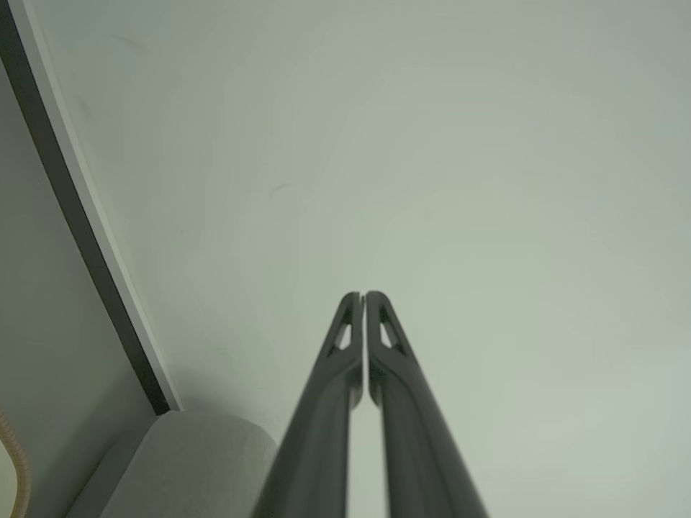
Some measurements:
### 60 centimetres — is the point at <617, 422> closer than that to the camera? Yes or no?
no

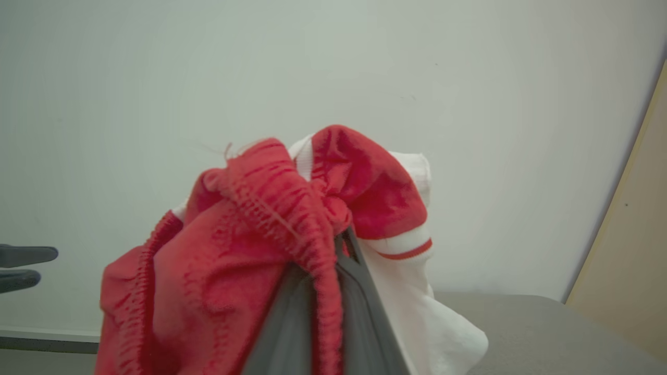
### 100 centimetres — is the point at <527, 80> closer than that to the camera? Yes or no?
yes

